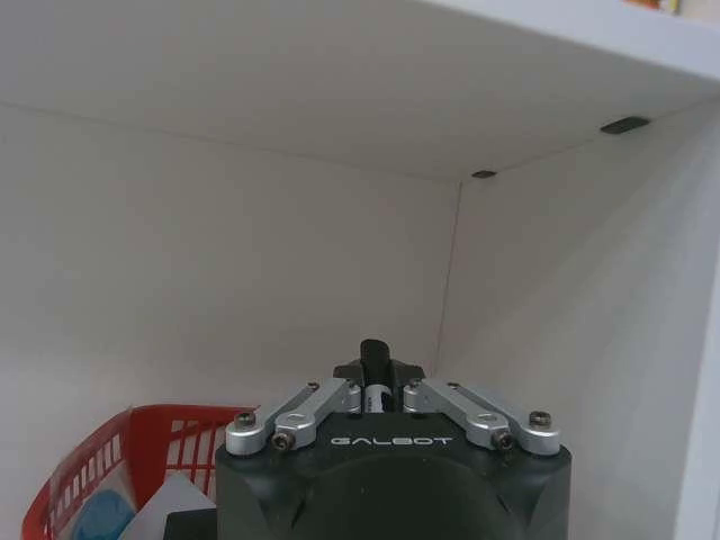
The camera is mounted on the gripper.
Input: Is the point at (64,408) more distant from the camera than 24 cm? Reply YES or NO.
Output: YES
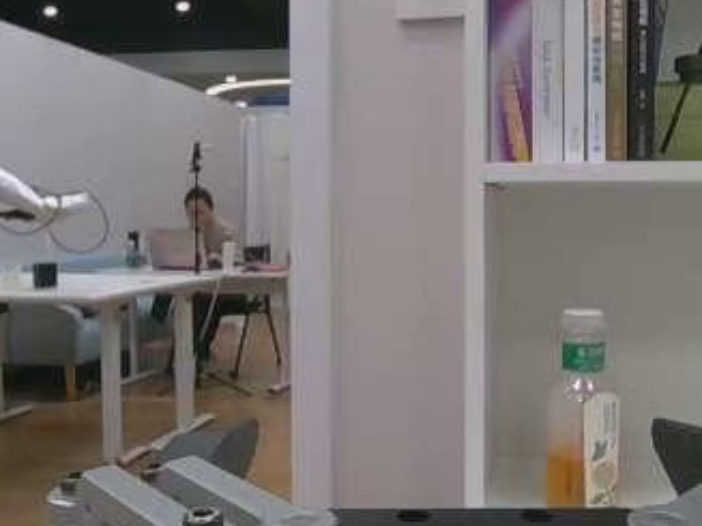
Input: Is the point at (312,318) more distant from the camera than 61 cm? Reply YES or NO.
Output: YES
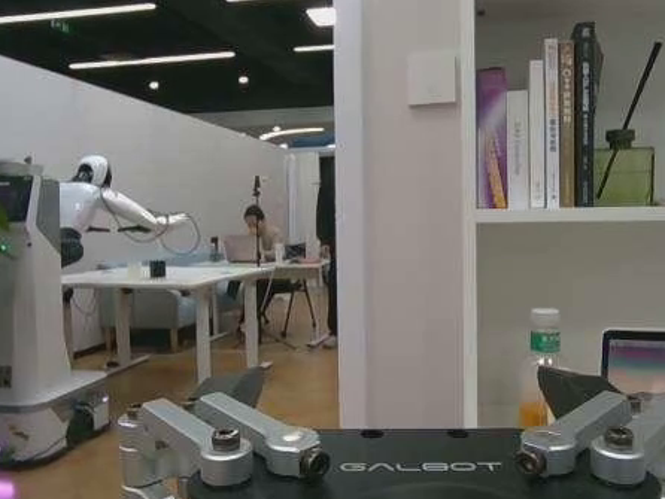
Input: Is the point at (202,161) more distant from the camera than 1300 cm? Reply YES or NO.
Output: NO
